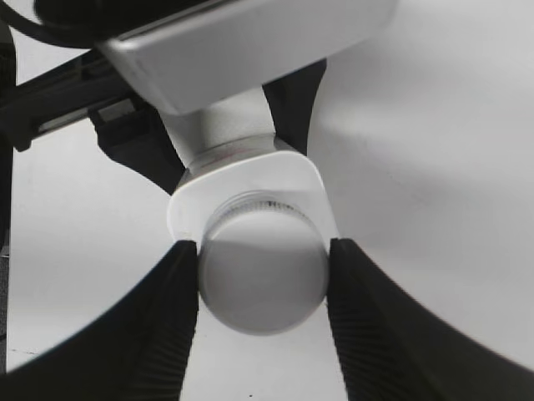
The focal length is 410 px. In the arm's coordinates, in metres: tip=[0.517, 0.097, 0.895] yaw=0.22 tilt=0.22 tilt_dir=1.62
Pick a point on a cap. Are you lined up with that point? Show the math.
Cap: at (263, 271)
Spot straight below the gripper: (264, 271)
Error right in the image ≈ -0.002 m
Error up in the image ≈ 0.002 m
Image right, in the arm's axes = (cos(yaw), sin(yaw)) = (cos(0.22), sin(0.22)) = (0.976, 0.218)
Image up, in the arm's axes = (-sin(yaw), cos(yaw)) = (-0.218, 0.976)
Move = error right × image right + error up × image up = -0.002 × (0.976, 0.218) + 0.002 × (-0.218, 0.976) = (-0.002, 0.002) m
Goal = tip + move = (0.517, 0.097) + (-0.002, 0.002) = (0.515, 0.099) m
Length of the move = √((-0.002)² + 0.002²) = 0.003 m
Lined up (within 0.02 m)? 0.003 < 0.02, so yes
